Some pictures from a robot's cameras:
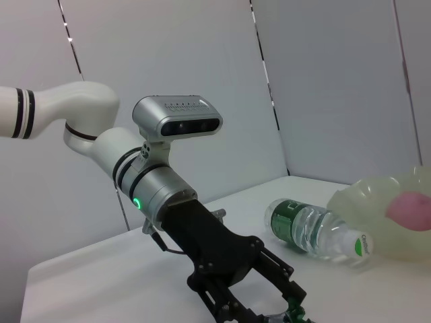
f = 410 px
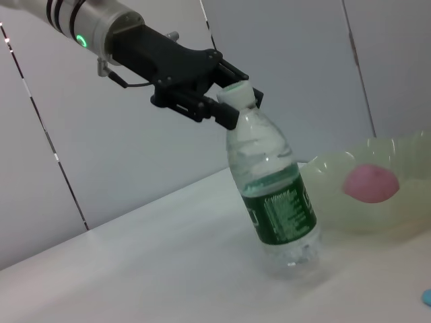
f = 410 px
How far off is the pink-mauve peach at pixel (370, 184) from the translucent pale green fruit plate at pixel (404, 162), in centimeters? Roughly 9.4 cm in a straight line.
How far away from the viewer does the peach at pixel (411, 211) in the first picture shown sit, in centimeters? I'd say 49.4 cm.
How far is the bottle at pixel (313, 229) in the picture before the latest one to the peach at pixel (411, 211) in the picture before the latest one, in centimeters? Somewhere around 12.0 cm.
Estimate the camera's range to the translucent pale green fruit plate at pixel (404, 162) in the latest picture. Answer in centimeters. Its depth is about 54.9 cm.
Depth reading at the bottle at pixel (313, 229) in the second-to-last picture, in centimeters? Maybe 49.0 cm.
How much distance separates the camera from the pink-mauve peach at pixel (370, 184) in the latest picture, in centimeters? Estimated at 48.8 cm.
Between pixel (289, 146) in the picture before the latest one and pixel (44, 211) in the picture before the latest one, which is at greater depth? Pixel (289, 146) in the picture before the latest one sits farther back.
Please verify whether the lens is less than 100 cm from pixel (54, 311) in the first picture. yes
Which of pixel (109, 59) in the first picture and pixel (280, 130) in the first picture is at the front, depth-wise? The closer one is pixel (109, 59) in the first picture.
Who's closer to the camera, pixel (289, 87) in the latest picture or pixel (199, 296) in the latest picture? Pixel (199, 296) in the latest picture is closer to the camera.
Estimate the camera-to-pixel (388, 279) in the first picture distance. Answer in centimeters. It's about 43.5 cm away.
